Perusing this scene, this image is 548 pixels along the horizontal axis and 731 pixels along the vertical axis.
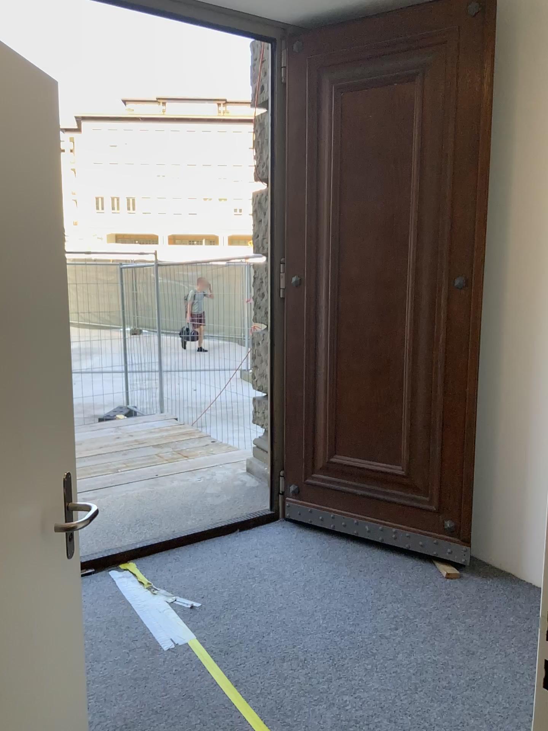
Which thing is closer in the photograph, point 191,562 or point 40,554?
point 40,554

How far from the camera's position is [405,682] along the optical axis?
234 cm

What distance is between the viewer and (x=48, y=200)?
1314mm

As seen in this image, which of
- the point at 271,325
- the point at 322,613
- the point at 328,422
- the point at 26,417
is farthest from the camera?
the point at 271,325

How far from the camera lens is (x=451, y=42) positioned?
9.65 feet

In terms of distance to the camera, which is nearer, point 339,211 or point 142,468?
point 339,211

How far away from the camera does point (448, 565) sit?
3191mm

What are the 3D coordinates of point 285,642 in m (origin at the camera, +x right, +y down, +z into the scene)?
(0.05, 1.21, 2.59)

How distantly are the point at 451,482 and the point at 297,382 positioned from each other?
3.51 ft

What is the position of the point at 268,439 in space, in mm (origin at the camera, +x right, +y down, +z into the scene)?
(-29, 529, 3922)

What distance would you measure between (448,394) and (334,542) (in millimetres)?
1112

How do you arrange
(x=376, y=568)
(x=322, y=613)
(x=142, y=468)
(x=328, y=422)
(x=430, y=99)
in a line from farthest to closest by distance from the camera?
(x=142, y=468), (x=328, y=422), (x=376, y=568), (x=430, y=99), (x=322, y=613)

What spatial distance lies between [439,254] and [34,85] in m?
2.27

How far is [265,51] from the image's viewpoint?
11.8 ft

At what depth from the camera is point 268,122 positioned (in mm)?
3646

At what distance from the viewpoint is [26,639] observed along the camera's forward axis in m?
1.28

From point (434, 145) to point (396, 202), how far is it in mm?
326

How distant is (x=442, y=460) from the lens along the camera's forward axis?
3.18 m

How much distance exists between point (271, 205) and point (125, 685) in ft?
8.62

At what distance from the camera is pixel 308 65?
3.37 metres

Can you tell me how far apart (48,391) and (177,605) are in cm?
185

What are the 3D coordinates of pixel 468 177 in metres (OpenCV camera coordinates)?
(0.95, -0.88, 2.97)

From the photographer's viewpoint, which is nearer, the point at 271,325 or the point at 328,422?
the point at 328,422
